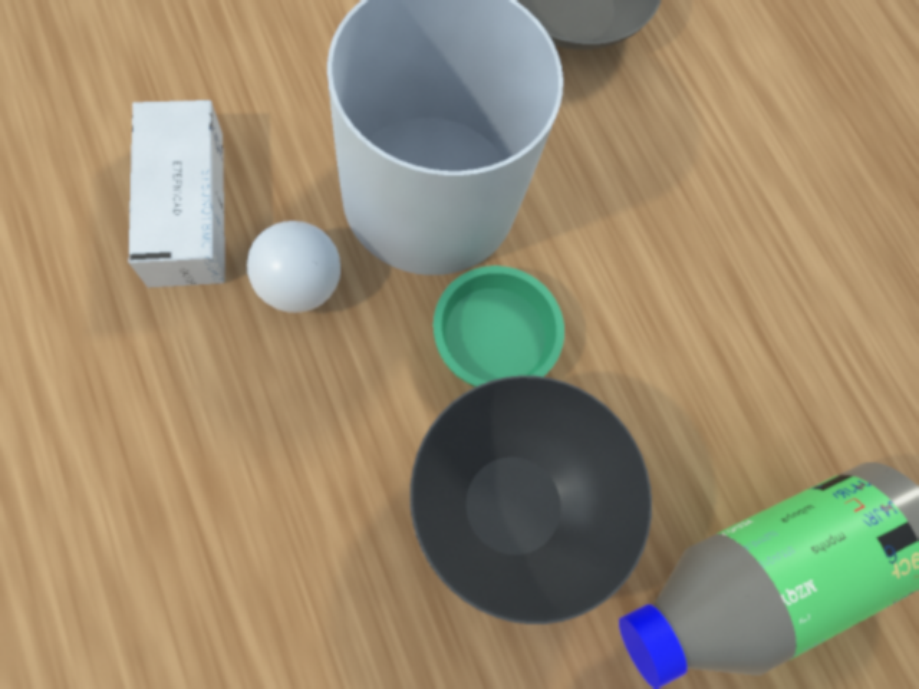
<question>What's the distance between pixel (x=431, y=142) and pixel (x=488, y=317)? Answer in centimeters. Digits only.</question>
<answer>10.3</answer>
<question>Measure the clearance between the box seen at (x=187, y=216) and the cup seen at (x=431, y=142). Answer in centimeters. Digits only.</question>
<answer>5.9</answer>
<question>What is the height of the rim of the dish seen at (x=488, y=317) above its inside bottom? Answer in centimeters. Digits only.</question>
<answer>1.2</answer>
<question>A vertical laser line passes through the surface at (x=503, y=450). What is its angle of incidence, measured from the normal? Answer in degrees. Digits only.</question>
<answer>35</answer>
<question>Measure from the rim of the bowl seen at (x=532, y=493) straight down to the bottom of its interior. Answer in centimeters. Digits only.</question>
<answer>4.5</answer>
